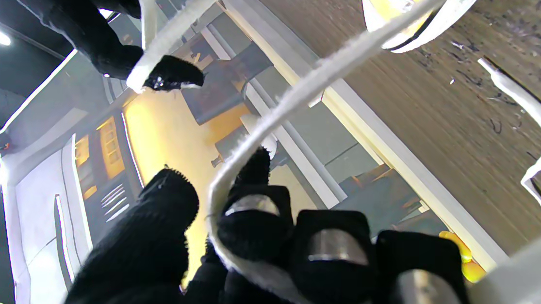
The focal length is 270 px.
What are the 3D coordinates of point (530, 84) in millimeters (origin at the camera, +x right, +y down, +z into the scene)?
(175, -46, 179)

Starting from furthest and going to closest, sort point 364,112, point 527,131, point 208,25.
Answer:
point 208,25 → point 364,112 → point 527,131

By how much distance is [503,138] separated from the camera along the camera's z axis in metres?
0.231

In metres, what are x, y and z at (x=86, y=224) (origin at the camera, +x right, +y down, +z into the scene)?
(-0.488, 0.193, 0.689)

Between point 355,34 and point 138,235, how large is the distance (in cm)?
38.5

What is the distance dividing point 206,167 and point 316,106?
0.960ft

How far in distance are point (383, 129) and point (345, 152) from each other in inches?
3.19

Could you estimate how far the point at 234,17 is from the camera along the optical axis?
742 millimetres

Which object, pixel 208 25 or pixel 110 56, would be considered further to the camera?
pixel 208 25

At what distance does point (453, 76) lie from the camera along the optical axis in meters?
0.249

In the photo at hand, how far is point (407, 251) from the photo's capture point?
0.063 meters

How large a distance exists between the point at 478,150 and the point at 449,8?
0.581 ft

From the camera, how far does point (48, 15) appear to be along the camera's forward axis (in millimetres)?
132

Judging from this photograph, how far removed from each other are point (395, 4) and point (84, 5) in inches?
7.15

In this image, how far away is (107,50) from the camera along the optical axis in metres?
0.150

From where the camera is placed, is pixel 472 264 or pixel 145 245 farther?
pixel 472 264

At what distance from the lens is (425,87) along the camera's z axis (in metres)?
0.306

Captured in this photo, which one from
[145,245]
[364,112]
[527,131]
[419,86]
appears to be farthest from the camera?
[364,112]

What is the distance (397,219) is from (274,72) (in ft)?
1.390

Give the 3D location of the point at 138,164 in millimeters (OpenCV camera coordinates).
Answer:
(-348, 34, 697)

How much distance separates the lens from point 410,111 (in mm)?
374

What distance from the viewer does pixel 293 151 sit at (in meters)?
0.568

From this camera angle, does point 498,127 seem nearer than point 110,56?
No
